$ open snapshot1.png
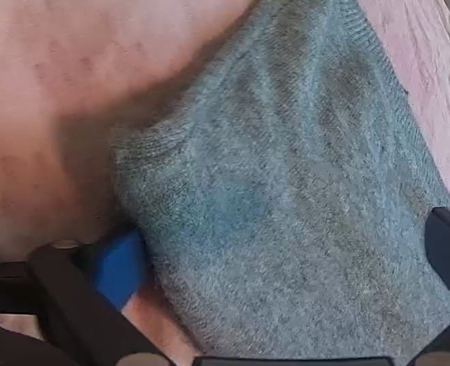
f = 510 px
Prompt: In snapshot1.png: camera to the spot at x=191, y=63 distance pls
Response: 191 millimetres

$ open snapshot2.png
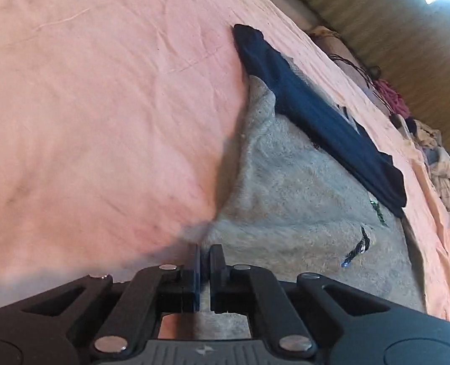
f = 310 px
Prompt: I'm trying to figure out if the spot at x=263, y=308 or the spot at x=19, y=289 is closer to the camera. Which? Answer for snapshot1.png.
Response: the spot at x=19, y=289

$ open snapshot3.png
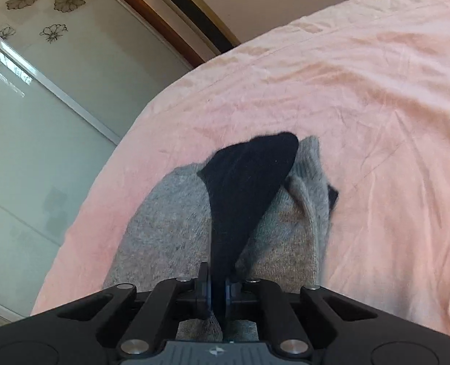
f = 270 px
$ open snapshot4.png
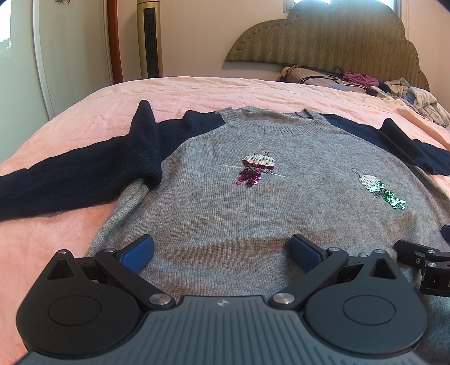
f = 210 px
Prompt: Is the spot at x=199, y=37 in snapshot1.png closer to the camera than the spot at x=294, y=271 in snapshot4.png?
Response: nope

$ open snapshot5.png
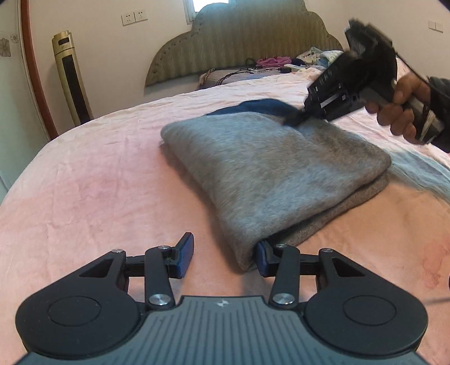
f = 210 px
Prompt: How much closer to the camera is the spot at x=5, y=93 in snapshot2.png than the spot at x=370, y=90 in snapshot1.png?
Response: 138 millimetres

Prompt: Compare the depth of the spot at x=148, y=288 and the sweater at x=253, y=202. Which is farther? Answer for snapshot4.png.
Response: the sweater at x=253, y=202

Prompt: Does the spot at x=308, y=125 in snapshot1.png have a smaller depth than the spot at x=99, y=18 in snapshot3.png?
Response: yep

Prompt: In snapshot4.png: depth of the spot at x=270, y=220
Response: 156 millimetres

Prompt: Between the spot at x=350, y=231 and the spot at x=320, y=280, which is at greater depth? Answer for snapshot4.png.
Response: the spot at x=350, y=231

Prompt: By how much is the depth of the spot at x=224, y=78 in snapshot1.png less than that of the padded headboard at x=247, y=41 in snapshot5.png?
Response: 1148 millimetres

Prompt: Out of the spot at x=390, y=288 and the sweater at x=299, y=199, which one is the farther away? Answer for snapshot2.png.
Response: the spot at x=390, y=288

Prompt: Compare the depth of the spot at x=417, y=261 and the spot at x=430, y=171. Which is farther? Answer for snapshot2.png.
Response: the spot at x=430, y=171

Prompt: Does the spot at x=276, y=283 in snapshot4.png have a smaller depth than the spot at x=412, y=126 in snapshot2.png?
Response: yep

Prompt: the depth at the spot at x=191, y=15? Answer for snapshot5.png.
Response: 1116 millimetres

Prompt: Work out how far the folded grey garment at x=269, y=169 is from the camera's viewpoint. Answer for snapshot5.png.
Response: 179 millimetres

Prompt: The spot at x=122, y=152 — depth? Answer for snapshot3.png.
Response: 622 millimetres

